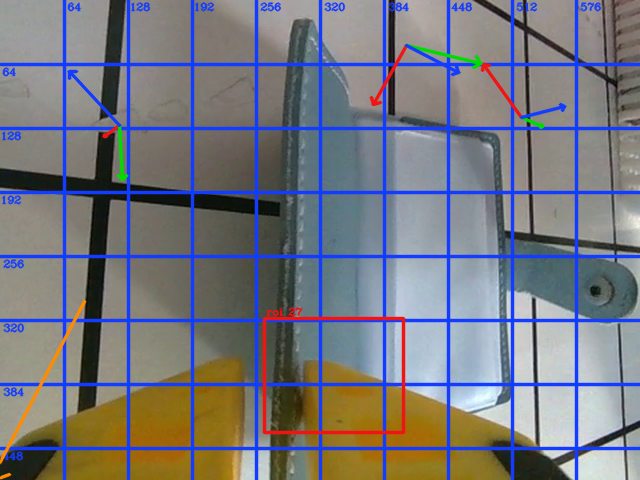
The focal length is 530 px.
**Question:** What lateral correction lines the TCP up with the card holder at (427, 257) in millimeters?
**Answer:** right 45mm

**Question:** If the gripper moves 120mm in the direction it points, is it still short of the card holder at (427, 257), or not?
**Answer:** nope

